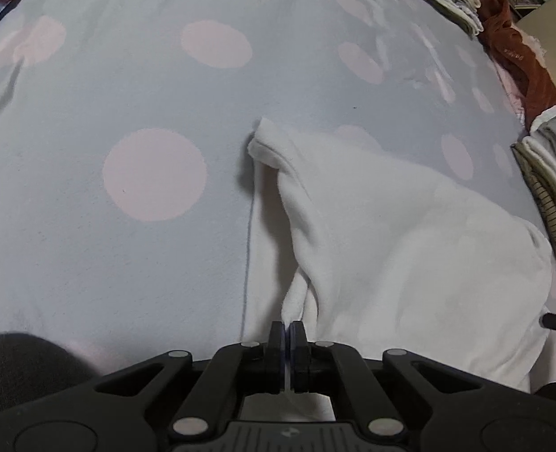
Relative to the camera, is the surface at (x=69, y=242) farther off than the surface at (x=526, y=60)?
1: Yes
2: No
2: No
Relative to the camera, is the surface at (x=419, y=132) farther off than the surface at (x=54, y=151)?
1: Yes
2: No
1: Yes
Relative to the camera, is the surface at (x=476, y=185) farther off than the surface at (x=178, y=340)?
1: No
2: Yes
2: Yes
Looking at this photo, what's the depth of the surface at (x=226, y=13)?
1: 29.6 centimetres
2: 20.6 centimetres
1: 29.6 centimetres
